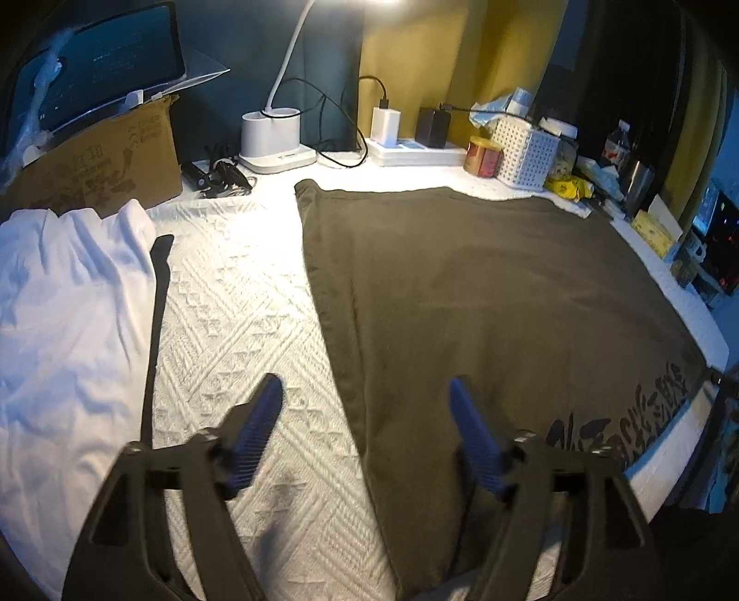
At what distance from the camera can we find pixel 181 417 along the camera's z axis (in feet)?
0.41

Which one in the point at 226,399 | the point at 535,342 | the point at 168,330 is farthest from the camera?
the point at 535,342

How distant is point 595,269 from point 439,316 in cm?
25.7

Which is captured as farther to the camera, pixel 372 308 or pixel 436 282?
pixel 436 282

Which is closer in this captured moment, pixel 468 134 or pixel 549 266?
pixel 549 266

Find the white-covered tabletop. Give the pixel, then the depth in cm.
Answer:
[230,301], 18.6 cm

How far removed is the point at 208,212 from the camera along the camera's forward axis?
0.25 meters

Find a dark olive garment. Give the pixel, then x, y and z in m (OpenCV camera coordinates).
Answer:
(485, 296), at (0.098, -0.008, 0.218)

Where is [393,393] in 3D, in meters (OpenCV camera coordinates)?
(0.015, 0.049, 0.153)

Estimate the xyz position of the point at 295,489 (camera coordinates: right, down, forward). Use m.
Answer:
(-0.035, 0.091, 0.116)

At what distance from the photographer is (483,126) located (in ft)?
1.30

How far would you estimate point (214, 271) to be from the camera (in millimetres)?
203

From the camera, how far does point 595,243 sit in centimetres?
31.2

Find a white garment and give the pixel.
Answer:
(69,301)

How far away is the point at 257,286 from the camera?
0.653ft

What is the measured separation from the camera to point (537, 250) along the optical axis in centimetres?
27.6

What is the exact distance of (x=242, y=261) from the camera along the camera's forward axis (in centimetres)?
21.4

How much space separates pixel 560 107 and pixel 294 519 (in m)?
0.73

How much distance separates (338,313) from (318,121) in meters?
0.36

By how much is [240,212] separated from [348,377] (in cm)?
20.6
